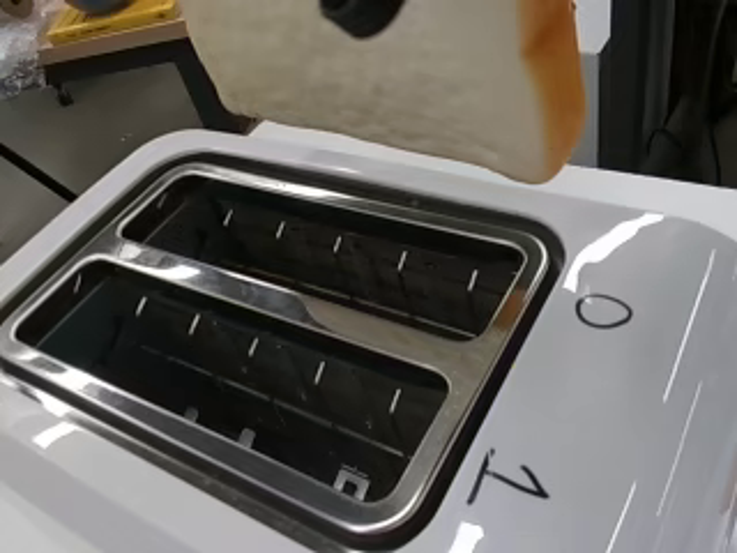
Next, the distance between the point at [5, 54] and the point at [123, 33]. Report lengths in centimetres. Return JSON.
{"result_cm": 27}

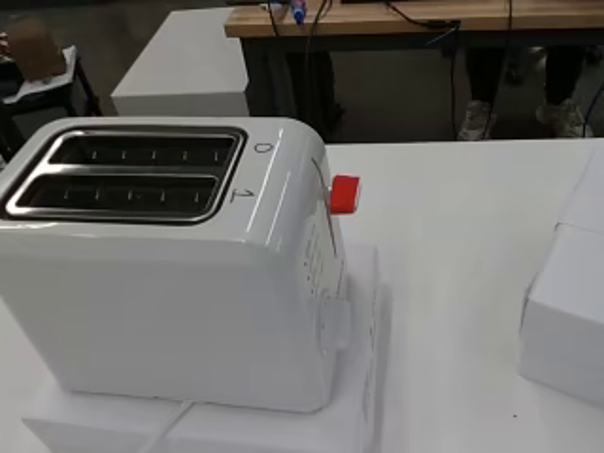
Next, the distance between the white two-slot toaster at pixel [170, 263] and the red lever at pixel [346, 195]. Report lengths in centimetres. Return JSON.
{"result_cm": 14}

